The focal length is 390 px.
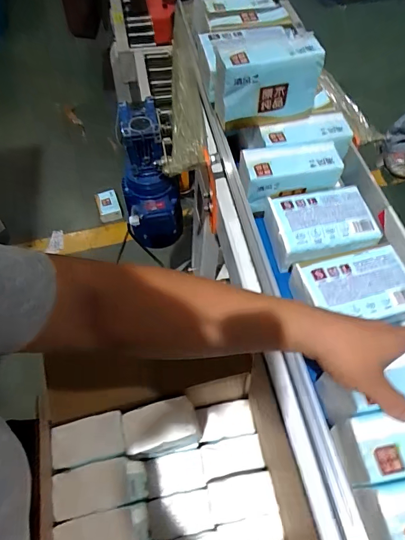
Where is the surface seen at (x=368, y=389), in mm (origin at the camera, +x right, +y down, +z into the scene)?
(133, 96, 308)

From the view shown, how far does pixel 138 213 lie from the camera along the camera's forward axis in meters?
0.838

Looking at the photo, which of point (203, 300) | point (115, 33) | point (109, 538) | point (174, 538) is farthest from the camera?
point (115, 33)

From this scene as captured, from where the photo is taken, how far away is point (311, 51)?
43.4 centimetres

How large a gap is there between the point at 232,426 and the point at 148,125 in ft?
1.872

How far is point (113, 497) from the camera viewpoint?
444 mm

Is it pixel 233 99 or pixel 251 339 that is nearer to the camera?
pixel 251 339

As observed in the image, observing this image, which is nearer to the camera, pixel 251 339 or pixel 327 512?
pixel 251 339

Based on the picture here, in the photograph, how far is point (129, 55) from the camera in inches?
53.97

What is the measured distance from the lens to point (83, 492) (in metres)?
0.450

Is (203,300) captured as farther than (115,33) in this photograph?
No

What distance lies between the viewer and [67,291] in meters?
0.299

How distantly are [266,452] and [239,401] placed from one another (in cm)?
8.2

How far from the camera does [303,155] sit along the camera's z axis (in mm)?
472

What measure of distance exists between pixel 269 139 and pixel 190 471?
469 mm

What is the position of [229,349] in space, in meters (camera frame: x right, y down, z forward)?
(0.022, 0.066, 0.320)

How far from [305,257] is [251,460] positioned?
1.022 feet

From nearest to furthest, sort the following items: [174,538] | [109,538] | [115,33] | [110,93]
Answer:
1. [109,538]
2. [174,538]
3. [115,33]
4. [110,93]

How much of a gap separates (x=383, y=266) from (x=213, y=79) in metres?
0.309

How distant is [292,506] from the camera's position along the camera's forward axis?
0.486m

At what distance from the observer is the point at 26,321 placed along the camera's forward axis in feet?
0.832

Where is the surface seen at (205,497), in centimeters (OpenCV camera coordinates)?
(0.5, 31.6, 54.0)
